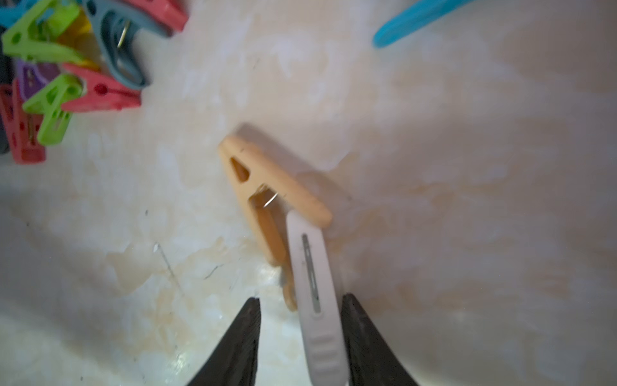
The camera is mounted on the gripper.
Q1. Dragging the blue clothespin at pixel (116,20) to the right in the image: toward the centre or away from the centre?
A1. toward the centre

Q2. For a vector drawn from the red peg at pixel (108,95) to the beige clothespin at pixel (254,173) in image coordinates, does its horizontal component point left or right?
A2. right

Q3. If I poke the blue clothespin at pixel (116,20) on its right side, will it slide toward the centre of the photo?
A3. no

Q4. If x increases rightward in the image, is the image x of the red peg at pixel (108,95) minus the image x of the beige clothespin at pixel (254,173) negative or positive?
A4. negative

